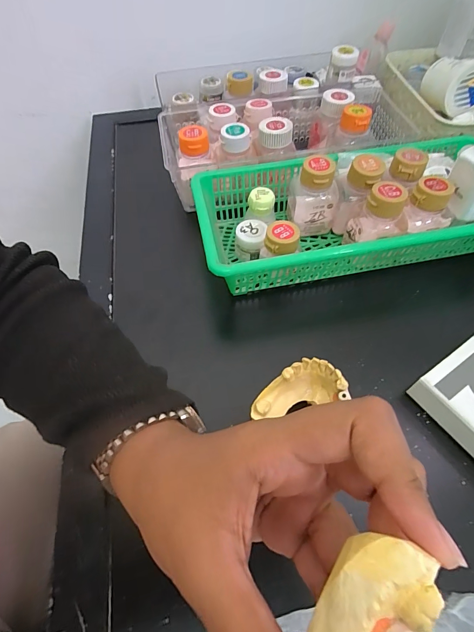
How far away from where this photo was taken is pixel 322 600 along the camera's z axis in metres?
0.088

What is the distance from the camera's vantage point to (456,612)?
189 millimetres

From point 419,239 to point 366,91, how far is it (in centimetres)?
25.5

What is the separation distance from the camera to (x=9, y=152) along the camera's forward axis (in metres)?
0.557

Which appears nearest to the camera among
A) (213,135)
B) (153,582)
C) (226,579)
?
(226,579)

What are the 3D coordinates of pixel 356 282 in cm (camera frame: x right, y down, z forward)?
(11.4, -3.2, 32.6)

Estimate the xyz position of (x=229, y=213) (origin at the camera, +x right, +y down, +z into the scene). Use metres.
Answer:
(-0.008, -0.109, 0.360)

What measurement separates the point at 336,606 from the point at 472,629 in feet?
0.575

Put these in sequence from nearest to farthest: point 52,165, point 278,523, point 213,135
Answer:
1. point 278,523
2. point 213,135
3. point 52,165

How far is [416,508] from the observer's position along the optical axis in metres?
0.092

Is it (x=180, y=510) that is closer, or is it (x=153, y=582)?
(x=180, y=510)

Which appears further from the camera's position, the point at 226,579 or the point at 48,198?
the point at 48,198

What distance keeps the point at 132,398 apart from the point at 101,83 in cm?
47.8

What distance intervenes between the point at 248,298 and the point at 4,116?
49.7 cm

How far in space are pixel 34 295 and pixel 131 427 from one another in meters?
0.120

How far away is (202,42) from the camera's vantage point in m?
0.401

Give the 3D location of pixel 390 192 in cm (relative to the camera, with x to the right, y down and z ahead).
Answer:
(12.5, -10.0, 27.6)

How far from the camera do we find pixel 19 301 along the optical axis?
0.728 ft

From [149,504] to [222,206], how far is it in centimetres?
28.8

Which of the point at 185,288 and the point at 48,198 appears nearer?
the point at 185,288

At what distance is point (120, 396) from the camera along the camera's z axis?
0.172 meters

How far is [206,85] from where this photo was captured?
0.421m

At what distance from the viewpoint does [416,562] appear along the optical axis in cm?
8.4
